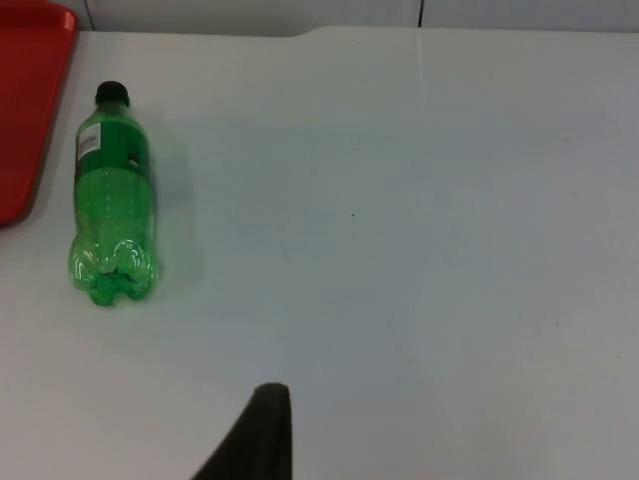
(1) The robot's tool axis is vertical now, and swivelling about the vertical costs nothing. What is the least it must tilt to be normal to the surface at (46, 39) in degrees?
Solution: 2
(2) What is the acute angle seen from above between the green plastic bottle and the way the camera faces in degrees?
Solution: 10
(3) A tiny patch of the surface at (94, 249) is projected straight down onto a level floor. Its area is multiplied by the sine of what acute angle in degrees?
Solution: 66
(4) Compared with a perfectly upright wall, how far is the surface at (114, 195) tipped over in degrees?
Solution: 69
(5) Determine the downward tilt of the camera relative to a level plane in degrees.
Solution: 49
